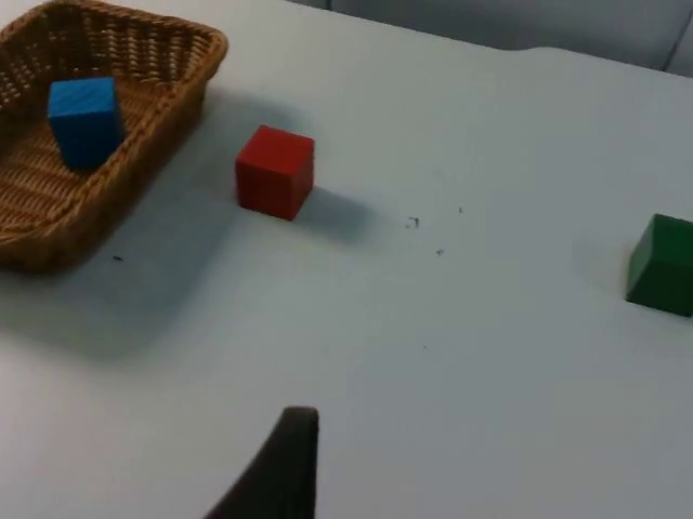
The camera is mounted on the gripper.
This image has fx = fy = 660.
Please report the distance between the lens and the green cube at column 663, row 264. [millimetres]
About 464 millimeters from the camera.
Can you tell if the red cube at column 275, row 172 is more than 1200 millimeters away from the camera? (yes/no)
No.
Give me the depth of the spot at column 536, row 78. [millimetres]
The spot at column 536, row 78 sits about 697 millimeters away.
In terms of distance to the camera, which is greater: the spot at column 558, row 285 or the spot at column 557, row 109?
I'd go with the spot at column 557, row 109.
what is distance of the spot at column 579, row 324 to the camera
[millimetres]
That's 485 millimeters.
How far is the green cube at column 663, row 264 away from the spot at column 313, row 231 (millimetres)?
I get 259 millimeters.
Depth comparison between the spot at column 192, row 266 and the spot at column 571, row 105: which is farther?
The spot at column 571, row 105 is more distant.
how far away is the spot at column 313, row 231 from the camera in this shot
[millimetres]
Depth: 536 millimeters.
